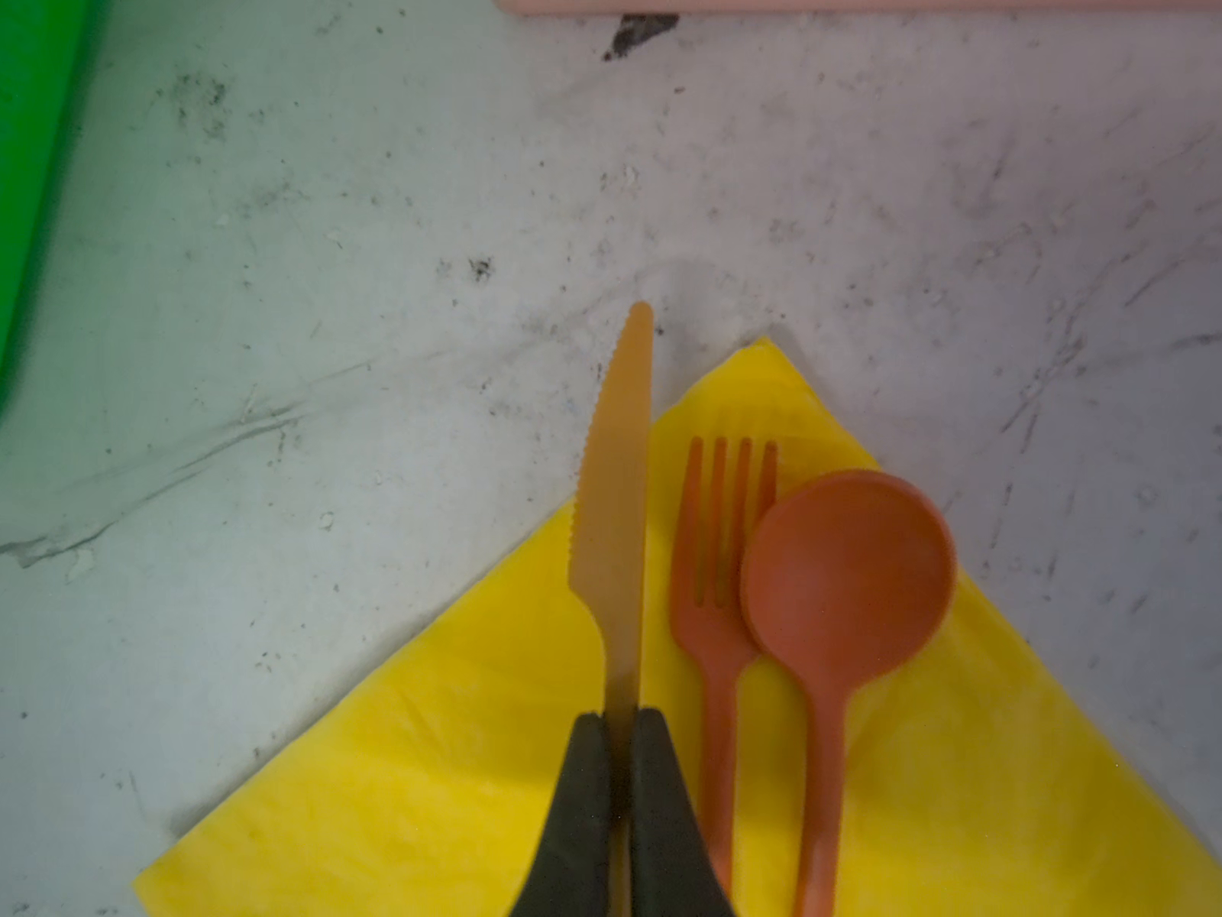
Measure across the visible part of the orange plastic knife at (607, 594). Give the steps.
True size ≈ 1.3 cm
Edges: (575, 594), (642, 596)
Size in pixels = sqrt((642 - 575)^2 + (596 - 594)^2) = 67 px
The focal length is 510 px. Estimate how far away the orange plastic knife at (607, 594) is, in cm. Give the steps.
Depth = focal length * true size / size in pixels = 510 * 1.3 / 67 = 9.9 cm
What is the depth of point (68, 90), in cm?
14.3
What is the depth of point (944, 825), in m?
0.106
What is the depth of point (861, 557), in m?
0.102
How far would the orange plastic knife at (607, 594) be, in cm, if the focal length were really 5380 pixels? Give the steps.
Depth = focal length * true size / size in pixels = 5380 * 1.3 / 67 = 104.4 cm
